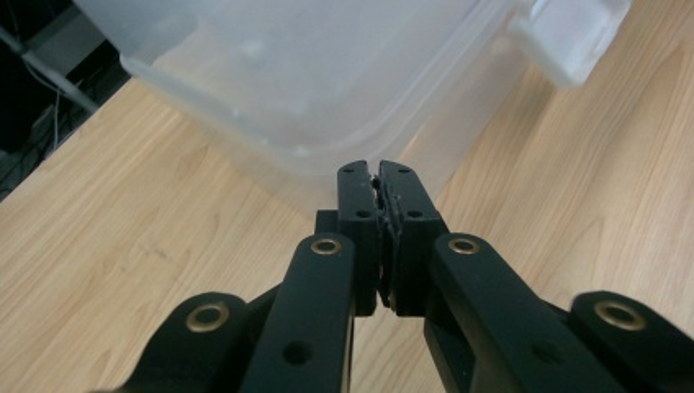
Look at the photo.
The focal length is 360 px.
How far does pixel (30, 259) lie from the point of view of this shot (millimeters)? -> Estimated at 309 millimeters.
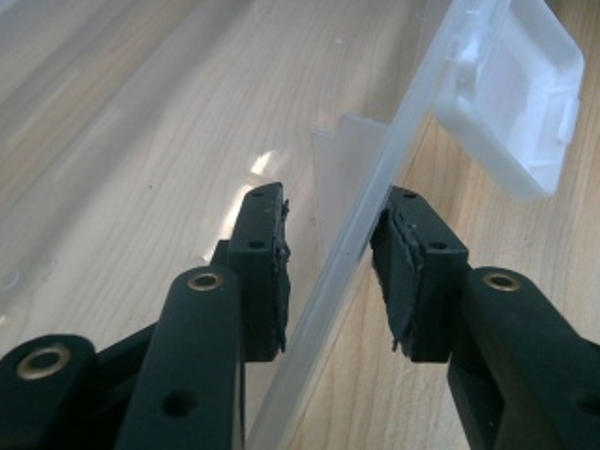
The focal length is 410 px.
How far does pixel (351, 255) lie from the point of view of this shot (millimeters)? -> Estimated at 93 millimeters.
